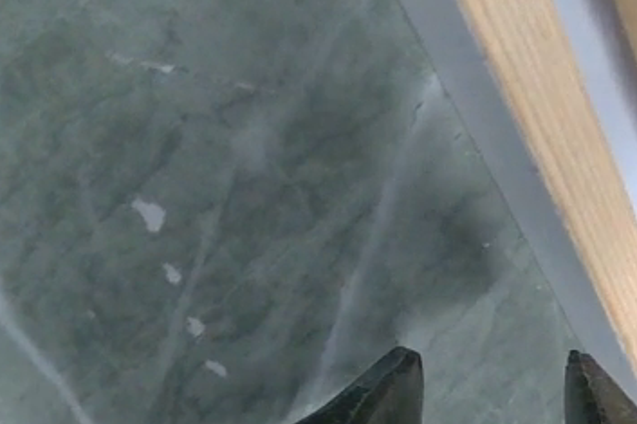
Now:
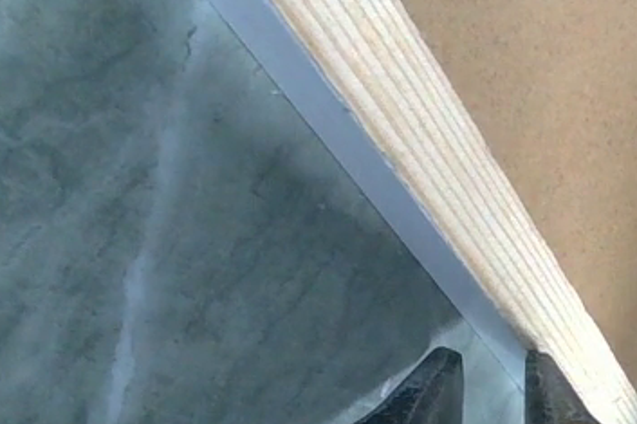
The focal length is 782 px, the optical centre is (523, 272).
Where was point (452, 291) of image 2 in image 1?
[577, 321]
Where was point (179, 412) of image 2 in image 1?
hidden
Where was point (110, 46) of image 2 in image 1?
[364, 113]
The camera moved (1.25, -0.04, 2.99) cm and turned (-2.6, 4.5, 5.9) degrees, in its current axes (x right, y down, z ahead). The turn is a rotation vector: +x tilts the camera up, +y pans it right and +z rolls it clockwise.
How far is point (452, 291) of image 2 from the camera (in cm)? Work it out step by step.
In image 1: (577, 321)
Lens distortion: small
Without the rotation = (577, 321) rotated by (2.6, -4.5, -5.9) degrees = (518, 283)
Shift in x = 518 - 452 = 66 px
Pixels from centre = 518 - 523 = -5 px
Depth = (focal length × move right - pixels from centre × move ahead) / shift = (782 × 1.25 - (-5) × 2.99) / 66 = (977.5 - (-14.95)) / 66 = 992.45 / 66 = 15.0 cm
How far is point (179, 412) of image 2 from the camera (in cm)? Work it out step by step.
In image 1: hidden, so can't triangulate
Depth ≈ 12.4 cm
